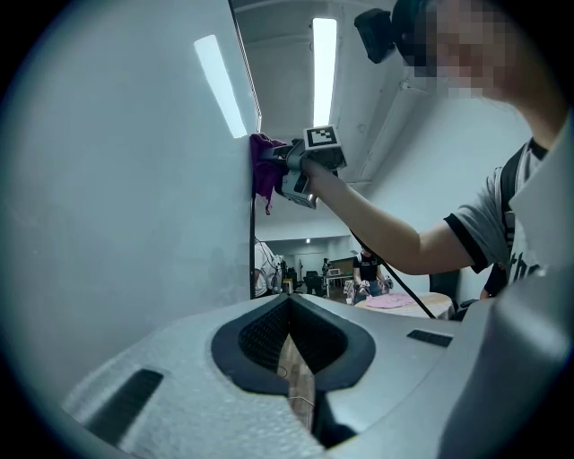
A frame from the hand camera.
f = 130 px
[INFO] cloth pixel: 263,170
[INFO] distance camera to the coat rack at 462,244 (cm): Not in frame.
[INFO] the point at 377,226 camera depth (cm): 23.0
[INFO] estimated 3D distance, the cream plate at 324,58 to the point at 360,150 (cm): Not visible.
